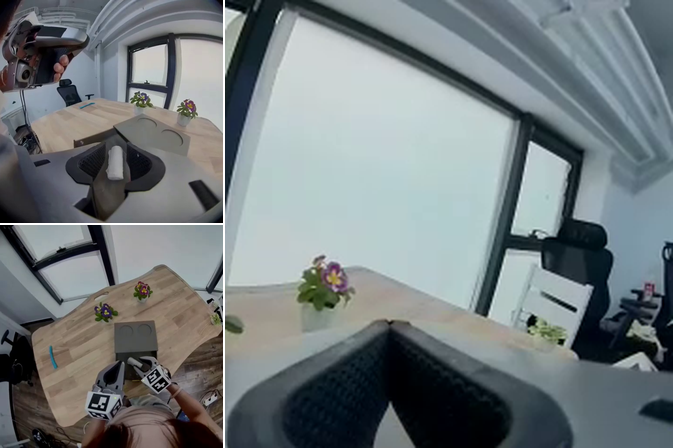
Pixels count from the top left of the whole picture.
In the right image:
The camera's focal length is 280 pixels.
Q1. How much farther than the spot at pixel (417,85) is the spot at pixel (432,290) from the camera (cm)? Answer in a sentence.
A1. The depth gap between the spot at pixel (417,85) and the farther spot at pixel (432,290) is 38 cm.

Q2. Need depth of the spot at pixel (480,16) from the camera. Answer in cm. Answer in a sentence.
A2. The scene depth at the spot at pixel (480,16) is 114 cm.

Q3. Report the depth value at the spot at pixel (284,170). Answer in cm. Answer in a sentence.
A3. The distance from the camera to the spot at pixel (284,170) is 104 cm.

Q4. What is the distance between the camera and the spot at pixel (325,198) (cm)? Answer in a sentence.
A4. The photo places the spot at pixel (325,198) at a depth of 119 cm.

Q5. Guess how far the spot at pixel (372,132) is from the lens. Answer in cm. Answer in a sentence.
A5. By my estimate, the spot at pixel (372,132) is 127 cm from the camera.

Q6. What distance separates the spot at pixel (564,185) from the camera (cm)? Answer in a sentence.
A6. The spot at pixel (564,185) lies at roughly 248 cm from the camera.

